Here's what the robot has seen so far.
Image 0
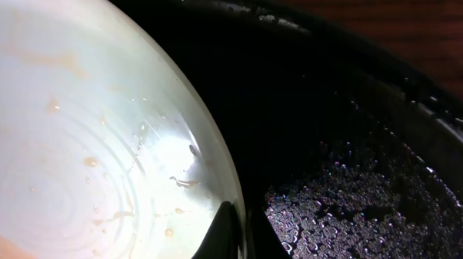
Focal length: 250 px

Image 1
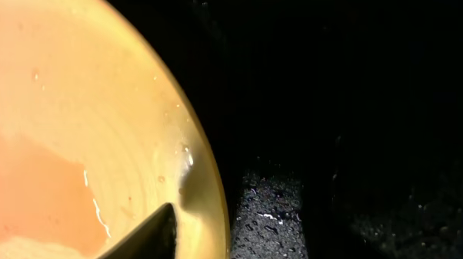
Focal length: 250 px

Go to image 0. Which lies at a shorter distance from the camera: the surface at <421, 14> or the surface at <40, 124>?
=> The surface at <421, 14> is closer.
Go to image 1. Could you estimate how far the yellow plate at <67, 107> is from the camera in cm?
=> The camera is 10.3cm from the yellow plate at <67, 107>.
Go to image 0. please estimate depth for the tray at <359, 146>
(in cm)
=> Depth: 9.2cm.
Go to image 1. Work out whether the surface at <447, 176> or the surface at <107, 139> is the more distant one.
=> Probably the surface at <107, 139>.
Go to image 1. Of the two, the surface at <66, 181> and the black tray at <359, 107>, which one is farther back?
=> The farther one is the surface at <66, 181>.
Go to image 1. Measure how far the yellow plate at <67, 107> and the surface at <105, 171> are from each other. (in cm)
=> It comes to 3.1cm.
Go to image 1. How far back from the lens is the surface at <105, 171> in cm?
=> 10.6cm from the camera.
